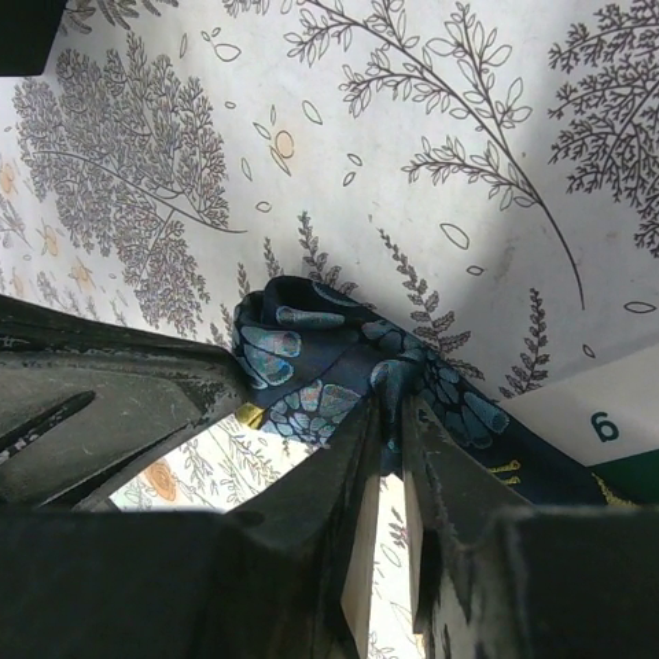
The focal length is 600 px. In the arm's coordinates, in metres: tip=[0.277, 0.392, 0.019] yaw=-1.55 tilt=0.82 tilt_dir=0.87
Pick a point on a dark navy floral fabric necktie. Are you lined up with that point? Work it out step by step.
Dark navy floral fabric necktie: pixel (326, 356)
Going straight down, the gripper lands at: (390, 409)
Error right in the picture ≈ -0.017 m
Error up in the picture ≈ 0.011 m
Picture right, in the arm's axes = (cos(yaw), sin(yaw)) = (cos(-1.55), sin(-1.55)) = (0.021, -1.000)
Picture up, in the arm's axes = (-sin(yaw), cos(yaw)) = (1.000, 0.021)
Move = error right · picture right + error up · picture up = -0.017 · (0.021, -1.000) + 0.011 · (1.000, 0.021) = (0.011, 0.017) m
Goal = tip + move = (0.277, 0.392) + (0.011, 0.017) = (0.288, 0.409) m
Distance to move = √(0.011² + 0.017²) = 0.02025 m
Lined up (within 0.02 m)? 0.02025 ≥ 0.02, so no
